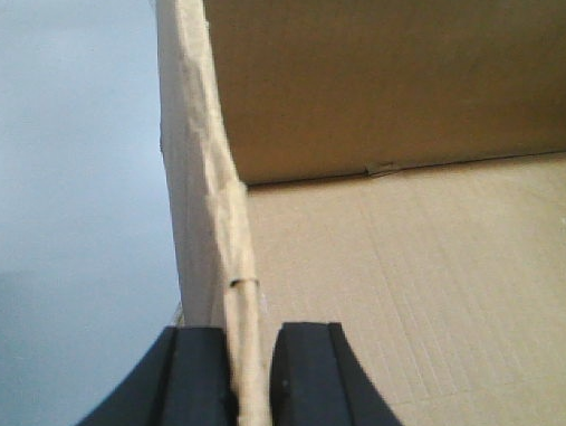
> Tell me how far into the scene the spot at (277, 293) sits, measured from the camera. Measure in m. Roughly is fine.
0.32 m
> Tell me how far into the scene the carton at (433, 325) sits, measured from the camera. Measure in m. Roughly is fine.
0.32 m
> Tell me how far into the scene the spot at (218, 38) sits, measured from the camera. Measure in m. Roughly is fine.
0.25 m
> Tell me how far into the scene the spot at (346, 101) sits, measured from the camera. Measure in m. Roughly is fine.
0.31 m
